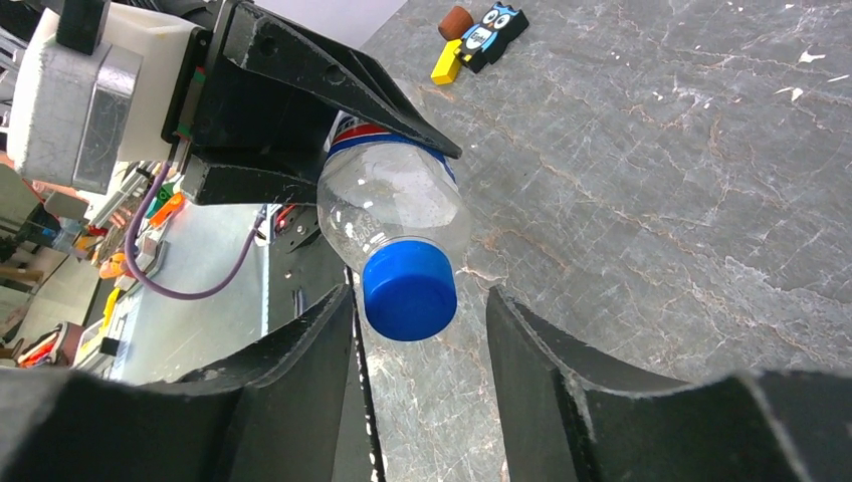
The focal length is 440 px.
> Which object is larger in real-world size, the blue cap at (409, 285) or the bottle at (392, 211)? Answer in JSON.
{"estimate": "bottle"}
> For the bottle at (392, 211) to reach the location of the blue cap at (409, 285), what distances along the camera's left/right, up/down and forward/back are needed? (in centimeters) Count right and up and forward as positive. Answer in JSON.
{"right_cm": 0.7, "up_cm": -2.4, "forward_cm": -3.3}
